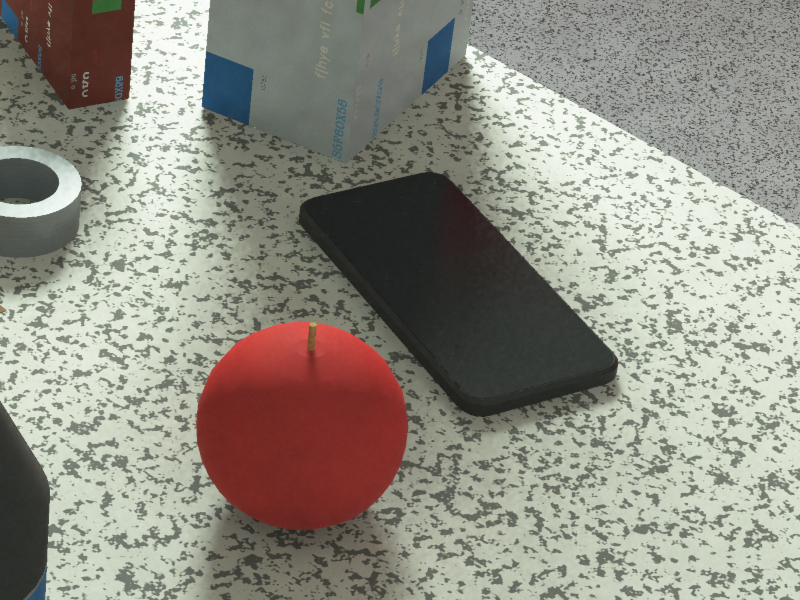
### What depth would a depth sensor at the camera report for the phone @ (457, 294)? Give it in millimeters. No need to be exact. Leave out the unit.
1178

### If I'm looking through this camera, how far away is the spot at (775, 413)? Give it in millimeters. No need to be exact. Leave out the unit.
1152

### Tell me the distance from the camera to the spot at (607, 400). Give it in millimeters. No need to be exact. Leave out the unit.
1147

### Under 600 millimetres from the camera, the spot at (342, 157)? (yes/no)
No.

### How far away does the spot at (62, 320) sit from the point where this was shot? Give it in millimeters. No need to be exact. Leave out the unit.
1152

